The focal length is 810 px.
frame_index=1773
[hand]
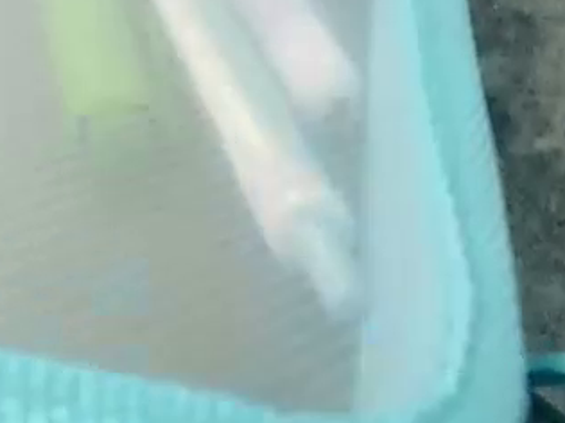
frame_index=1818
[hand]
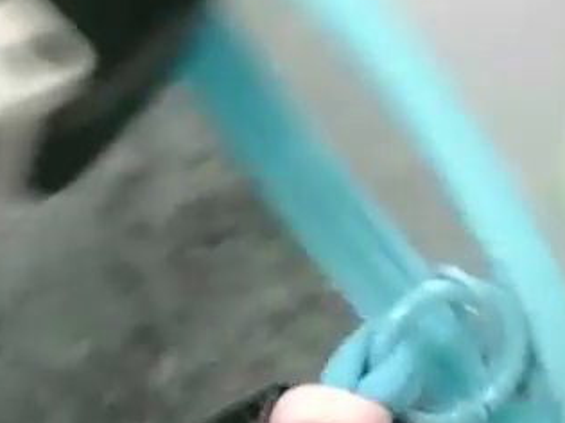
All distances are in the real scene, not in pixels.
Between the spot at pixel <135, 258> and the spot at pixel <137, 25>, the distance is 0.117m.
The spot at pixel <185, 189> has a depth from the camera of 0.239m.
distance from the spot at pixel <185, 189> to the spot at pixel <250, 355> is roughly 0.052m
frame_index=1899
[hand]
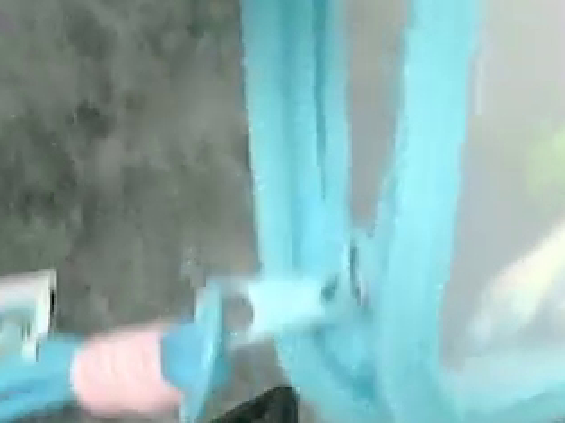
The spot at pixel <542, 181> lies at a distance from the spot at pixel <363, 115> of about 0.053m.
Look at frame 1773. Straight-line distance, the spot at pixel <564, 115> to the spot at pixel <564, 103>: 0.003m.
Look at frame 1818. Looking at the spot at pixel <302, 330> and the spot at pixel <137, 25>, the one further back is the spot at pixel <302, 330>.
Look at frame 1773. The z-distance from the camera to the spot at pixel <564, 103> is 0.169m.
